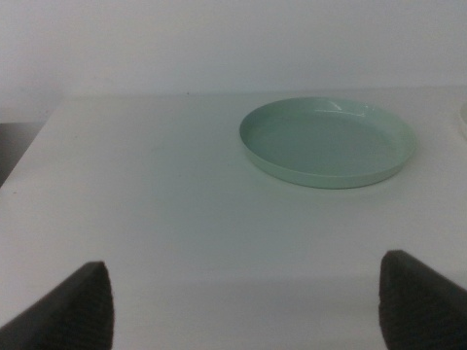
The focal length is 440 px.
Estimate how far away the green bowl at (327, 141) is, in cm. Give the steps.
Physical size ≈ 18.4 cm
Edge pixels: (243, 143), (415, 143)
Apparent size = 415 - 243 = 172 px
Distance from the camera = focal length × physical size / apparent size = 440 × 18.4 / 172 = 47.1 cm
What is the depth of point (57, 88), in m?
0.619
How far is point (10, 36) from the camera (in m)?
0.579
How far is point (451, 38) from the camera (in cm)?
60.9
